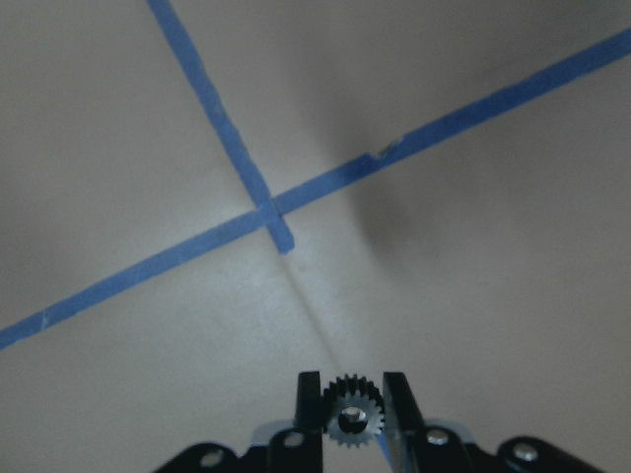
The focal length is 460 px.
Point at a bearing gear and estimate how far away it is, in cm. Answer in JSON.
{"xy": [353, 401], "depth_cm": 13.8}
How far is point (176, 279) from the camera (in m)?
0.234
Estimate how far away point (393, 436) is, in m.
0.120
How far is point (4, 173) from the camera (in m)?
0.227
